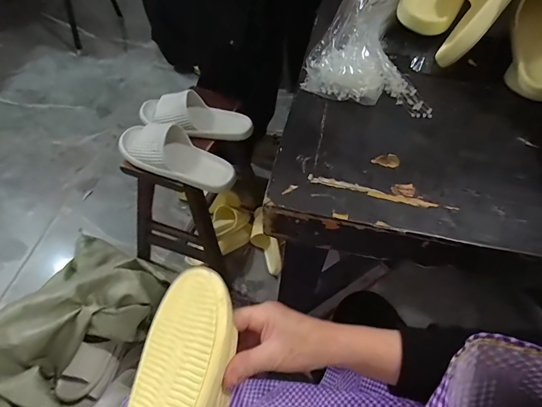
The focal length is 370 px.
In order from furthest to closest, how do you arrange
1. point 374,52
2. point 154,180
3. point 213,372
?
1. point 154,180
2. point 374,52
3. point 213,372

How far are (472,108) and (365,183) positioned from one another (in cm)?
22.1

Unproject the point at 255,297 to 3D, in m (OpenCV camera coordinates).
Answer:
(-0.050, 0.316, 1.238)

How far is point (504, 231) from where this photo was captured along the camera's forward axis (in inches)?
13.57

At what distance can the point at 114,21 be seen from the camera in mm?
2296

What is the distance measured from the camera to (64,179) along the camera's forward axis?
156.0cm

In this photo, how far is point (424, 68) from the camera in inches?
19.83

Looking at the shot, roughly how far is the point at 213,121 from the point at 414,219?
0.698 m

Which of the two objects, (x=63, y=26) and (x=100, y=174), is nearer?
(x=100, y=174)

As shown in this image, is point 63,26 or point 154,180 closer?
point 154,180

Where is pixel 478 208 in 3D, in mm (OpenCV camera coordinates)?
(212, 5, 360)

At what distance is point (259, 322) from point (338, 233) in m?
0.116

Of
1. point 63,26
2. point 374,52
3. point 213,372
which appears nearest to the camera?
point 213,372

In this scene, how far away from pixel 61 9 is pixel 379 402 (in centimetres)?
268.8

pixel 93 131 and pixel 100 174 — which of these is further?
pixel 93 131

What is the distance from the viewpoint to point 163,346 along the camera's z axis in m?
0.366

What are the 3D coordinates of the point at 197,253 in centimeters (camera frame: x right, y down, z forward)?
(-22.5, 15.4, 114.1)

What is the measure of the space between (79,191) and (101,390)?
0.844 meters

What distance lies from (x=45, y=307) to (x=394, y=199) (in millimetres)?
972

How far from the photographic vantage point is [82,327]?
960 millimetres

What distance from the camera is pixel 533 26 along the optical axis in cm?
55.5

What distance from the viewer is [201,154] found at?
873 mm

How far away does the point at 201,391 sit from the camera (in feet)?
1.051
